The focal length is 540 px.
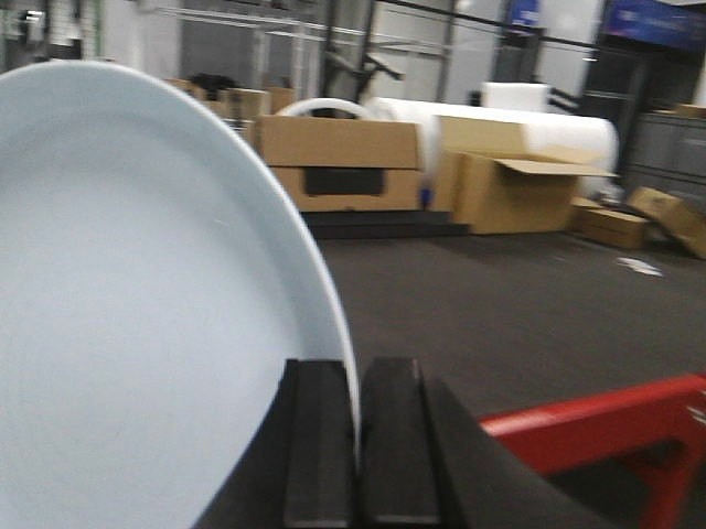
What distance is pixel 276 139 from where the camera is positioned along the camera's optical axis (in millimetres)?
1343

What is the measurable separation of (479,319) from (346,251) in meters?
0.34

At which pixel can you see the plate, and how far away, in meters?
[132, 309], 0.165 meters

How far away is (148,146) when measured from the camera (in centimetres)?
16.3

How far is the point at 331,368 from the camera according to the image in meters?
0.11

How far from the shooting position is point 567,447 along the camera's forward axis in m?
0.75

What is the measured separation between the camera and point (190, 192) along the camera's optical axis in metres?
0.16

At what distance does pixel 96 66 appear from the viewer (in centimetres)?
16.6

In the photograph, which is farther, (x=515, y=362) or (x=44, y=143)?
(x=515, y=362)

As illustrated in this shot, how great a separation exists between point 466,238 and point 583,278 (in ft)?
1.34

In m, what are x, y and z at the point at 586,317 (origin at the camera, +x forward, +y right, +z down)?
(1.089, 0.461, 0.143)

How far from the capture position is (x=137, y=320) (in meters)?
0.16

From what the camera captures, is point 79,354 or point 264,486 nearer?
point 264,486

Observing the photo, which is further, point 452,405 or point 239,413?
point 239,413

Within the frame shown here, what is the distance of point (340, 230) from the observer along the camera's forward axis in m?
1.40

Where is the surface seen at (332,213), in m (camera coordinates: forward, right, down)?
(1.407, -0.051, -0.084)

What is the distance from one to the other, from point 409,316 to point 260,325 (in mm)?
789

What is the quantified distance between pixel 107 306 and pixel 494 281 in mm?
1213
